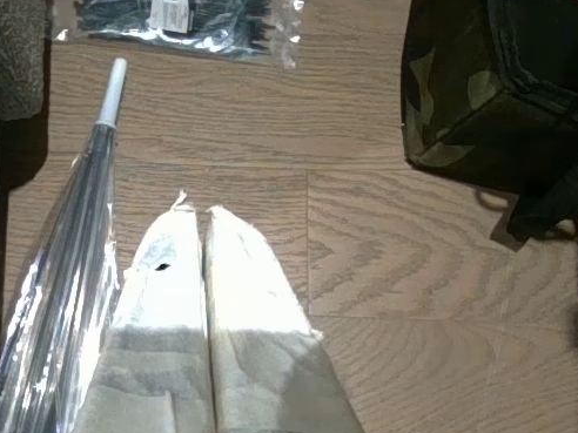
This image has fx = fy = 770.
Pixel x=206, y=63 and pixel x=111, y=28: distance?
[a] 4.6 cm
[b] 9.6 cm
[c] 2.2 cm
Answer: b
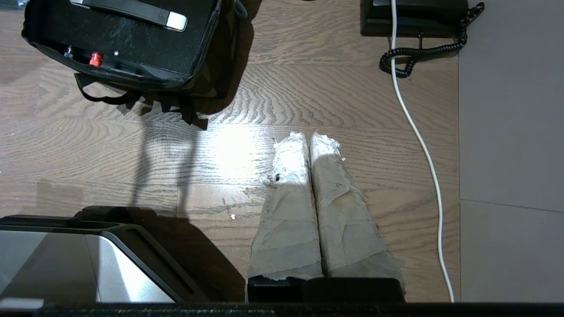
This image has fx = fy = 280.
The bag at x=211, y=53 and pixel x=380, y=107: distance?
[a] 23.8 cm
[b] 57.0 cm
[c] 36.8 cm
Answer: c
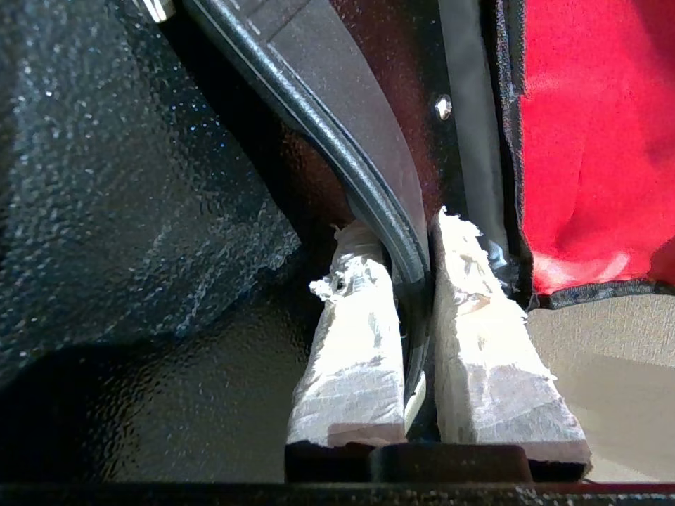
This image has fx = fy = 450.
Pixel x=128, y=328 and pixel x=544, y=229: distance?
[a] 21.8 cm
[b] 46.3 cm
Answer: a
